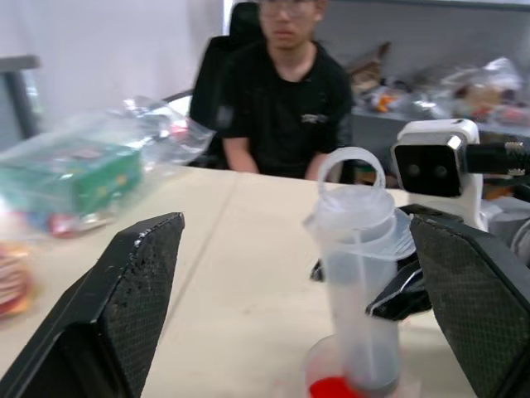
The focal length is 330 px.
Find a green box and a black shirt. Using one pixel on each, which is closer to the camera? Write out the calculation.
Green box: pixel (72, 176), depth ~ 42.2 cm
Black shirt: pixel (291, 122), depth ~ 93.1 cm
Depths: 42.2 < 93.1
Closer to the camera: green box
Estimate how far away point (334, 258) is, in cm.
15.2
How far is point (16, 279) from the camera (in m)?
0.33
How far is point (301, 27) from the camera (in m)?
0.84
